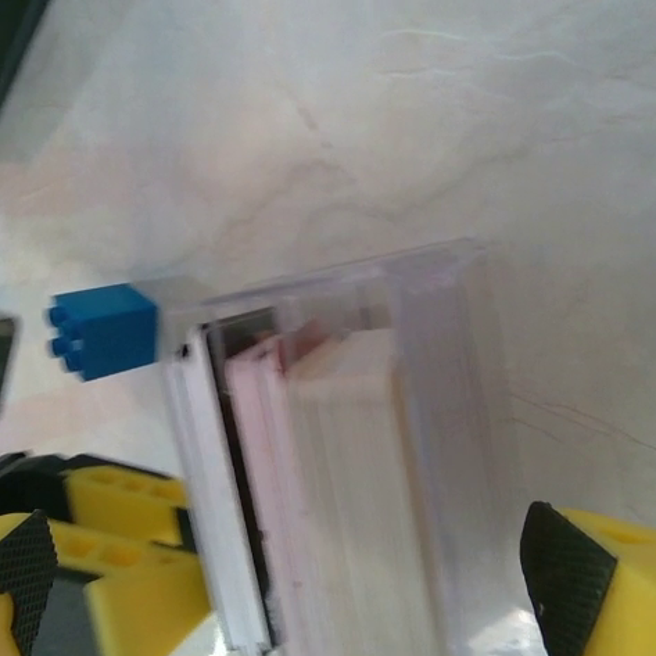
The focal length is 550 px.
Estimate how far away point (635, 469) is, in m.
0.117
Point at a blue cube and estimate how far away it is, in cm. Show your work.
Pixel: (104, 330)
Opposite edges: (52, 341), (157, 323)
Size in pixels = √((157 − 52)² + (341 − 323)²) = 107 px
Physical size ≈ 4.9 cm
Depth = focal length × physical size / size in pixels = 550 × 4.9 / 107 = 25.2 cm
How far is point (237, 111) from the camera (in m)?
0.189
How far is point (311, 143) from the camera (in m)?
0.167
